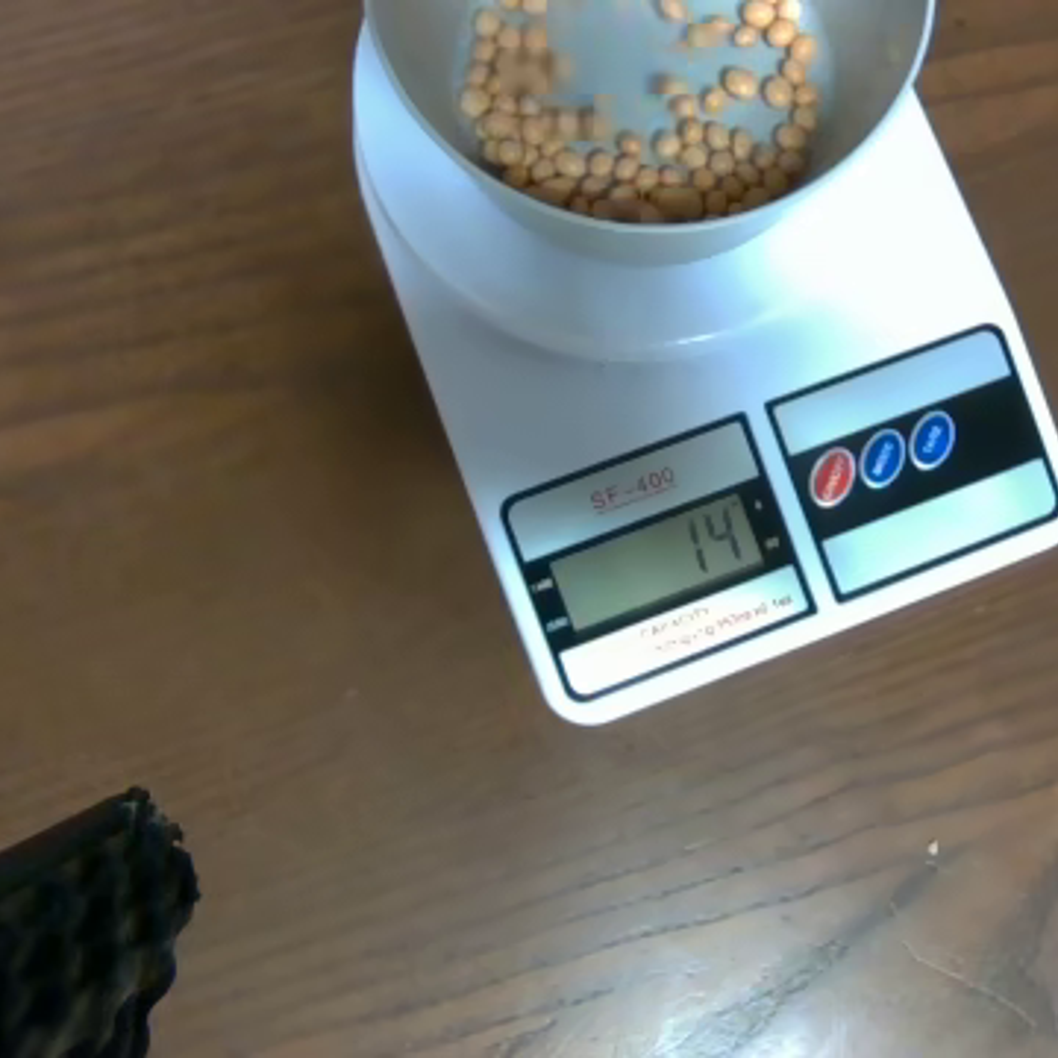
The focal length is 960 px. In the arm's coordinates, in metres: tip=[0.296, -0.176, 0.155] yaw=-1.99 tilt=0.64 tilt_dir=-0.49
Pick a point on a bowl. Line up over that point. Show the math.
Bowl: pixel (648, 171)
Where the gripper would land: (610, 764)
Gap right in the image ≈ 0.006 m
Gap up in the image ≈ 0.139 m
Image right, in the arm's axes = (cos(yaw), sin(yaw)) = (cos(-1.99), sin(-1.99)) = (-0.407, -0.913)
Image up, in the arm's axes = (-sin(yaw), cos(yaw)) = (0.913, -0.407)
Move = gap right · image right + gap up · image up = 0.006 · (-0.407, -0.913) + 0.139 · (0.913, -0.407) = (0.124, -0.062) m
Target = tip + move = (0.296, -0.176) + (0.124, -0.062) = (0.420, -0.238) m
Length of the move = √(0.124² + (-0.062)²) = 0.139 m
Already lined up (within 0.02 m)? 0.139 ≥ 0.02, so no
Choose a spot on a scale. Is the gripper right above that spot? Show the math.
Scale: pixel (671, 636)
Where the gripper would land: (610, 764)
Gap right in the image ≈ 0.015 m
Gap up in the image ≈ 0.033 m
Image right, in the arm's axes = (cos(yaw), sin(yaw)) = (cos(-1.99), sin(-1.99)) = (-0.407, -0.913)
Image up, in the arm's axes = (-sin(yaw), cos(yaw)) = (0.913, -0.407)
Move = gap right · image right + gap up · image up = 0.015 · (-0.407, -0.913) + 0.033 · (0.913, -0.407) = (0.024, -0.027) m
Target = tip + move = (0.296, -0.176) + (0.024, -0.027) = (0.320, -0.203) m
Length of the move = √(0.024² + (-0.027)²) = 0.036 m
Lined up (within 0.02 m)? 0.036 ≥ 0.02, so no
